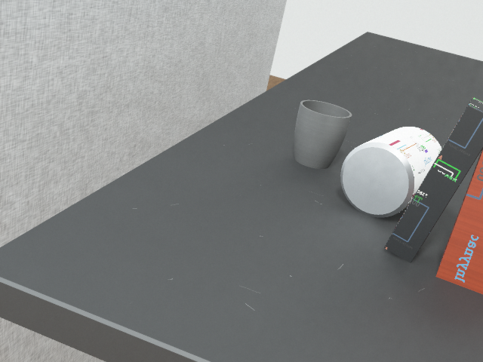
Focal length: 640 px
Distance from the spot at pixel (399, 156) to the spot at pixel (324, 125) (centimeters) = 12.1
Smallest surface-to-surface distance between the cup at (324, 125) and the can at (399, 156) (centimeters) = 3.7
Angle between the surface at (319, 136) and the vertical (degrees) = 4
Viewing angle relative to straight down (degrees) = 68
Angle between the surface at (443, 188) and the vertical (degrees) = 0
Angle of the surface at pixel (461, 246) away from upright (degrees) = 0
